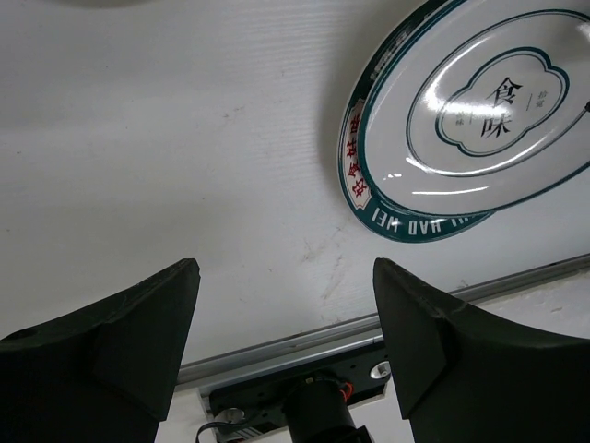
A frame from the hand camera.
the surface at x=190, y=23 → the surface at x=272, y=228 length (cm) ... 13.6
the surface at x=474, y=53 → the surface at x=121, y=50 length (cm) ... 18.6
the surface at x=420, y=72 → the surface at x=410, y=142 length (cm) ... 5.1
farther item, the surface at x=474, y=53 vs the surface at x=272, y=228 ... surface at x=272, y=228
the surface at x=410, y=142 z-depth (cm) ... 23.9
the surface at x=121, y=50 depth estimate (cm) ... 17.5
the surface at x=420, y=72 depth value (cm) ... 19.8
